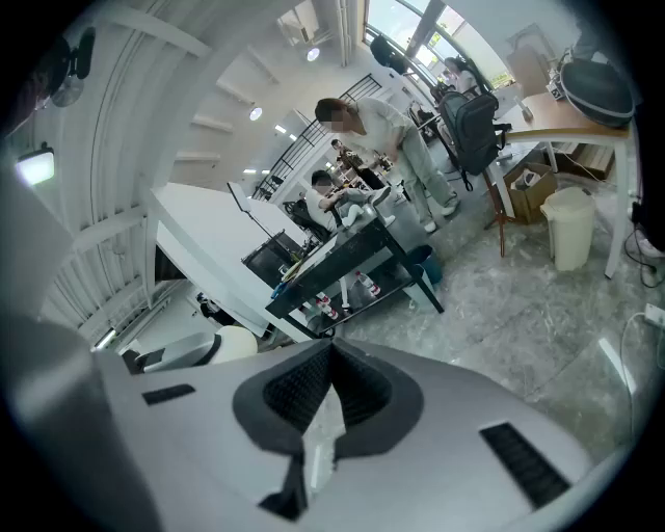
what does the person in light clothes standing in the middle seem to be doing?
they're leaning over and seem to be working on or looking at something near the dark table.

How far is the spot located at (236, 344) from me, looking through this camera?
Approximately 0.12 m.

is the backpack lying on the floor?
no, it's hanging up off the floor

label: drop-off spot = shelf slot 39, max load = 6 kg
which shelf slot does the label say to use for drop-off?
slot 39

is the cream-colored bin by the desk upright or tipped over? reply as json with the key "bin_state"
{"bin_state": "upright"}

